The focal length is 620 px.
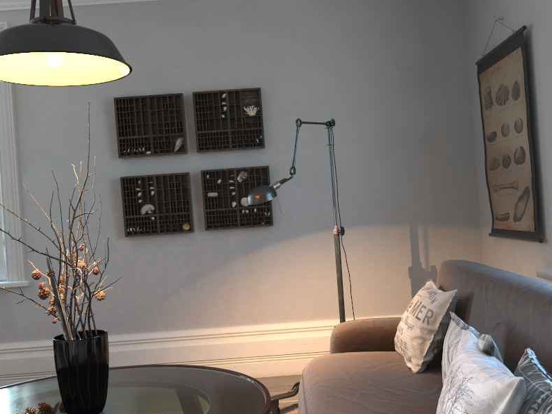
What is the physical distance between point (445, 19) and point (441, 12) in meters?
0.05

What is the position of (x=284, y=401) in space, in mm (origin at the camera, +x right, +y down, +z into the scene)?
(52, 1157, 3672)

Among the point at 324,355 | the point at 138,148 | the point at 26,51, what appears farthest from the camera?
the point at 138,148

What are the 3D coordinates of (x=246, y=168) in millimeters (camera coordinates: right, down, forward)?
(-201, -263, 4210)

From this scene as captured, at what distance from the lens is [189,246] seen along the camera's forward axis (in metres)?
4.29

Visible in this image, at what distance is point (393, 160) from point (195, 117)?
1400 millimetres

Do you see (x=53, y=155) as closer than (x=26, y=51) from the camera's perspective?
No

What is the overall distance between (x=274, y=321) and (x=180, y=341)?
0.66 m

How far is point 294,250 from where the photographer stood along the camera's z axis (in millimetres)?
4280

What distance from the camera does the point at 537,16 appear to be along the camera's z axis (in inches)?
122

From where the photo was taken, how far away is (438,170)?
14.0ft

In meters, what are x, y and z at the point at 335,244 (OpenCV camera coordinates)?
(0.34, 0.21, 3.49)

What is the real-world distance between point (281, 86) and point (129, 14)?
1162mm

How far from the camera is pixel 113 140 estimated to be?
430cm

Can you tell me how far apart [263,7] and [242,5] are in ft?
0.48

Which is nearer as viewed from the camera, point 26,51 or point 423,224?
point 26,51

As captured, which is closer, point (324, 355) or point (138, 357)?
point (324, 355)

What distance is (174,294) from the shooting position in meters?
4.29

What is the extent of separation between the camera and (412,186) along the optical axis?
4272 millimetres

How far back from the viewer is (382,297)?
4270 mm

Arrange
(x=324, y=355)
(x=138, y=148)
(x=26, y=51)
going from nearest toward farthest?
(x=26, y=51)
(x=324, y=355)
(x=138, y=148)

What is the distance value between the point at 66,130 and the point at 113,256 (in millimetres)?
936

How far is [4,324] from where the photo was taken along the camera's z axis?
4.30 m
